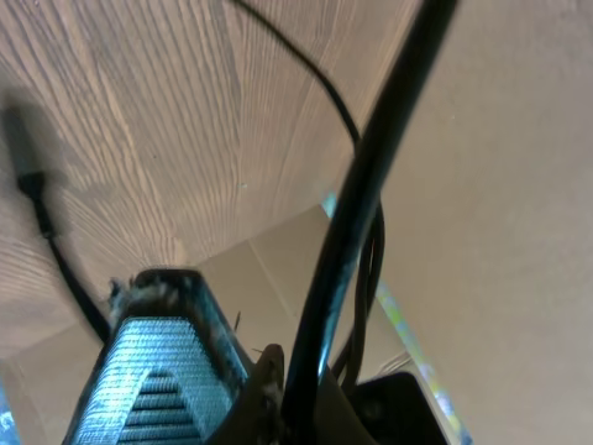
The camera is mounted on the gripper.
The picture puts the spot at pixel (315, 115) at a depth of 22.2 inches.
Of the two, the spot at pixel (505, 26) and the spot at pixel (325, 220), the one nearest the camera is the spot at pixel (505, 26).
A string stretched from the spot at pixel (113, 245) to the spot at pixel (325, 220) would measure 22.1 inches.
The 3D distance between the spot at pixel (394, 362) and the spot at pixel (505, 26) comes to 29.9 inches.
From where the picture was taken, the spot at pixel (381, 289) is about 39.1 inches away.
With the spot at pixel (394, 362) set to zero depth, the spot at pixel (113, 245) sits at -13.7 inches.
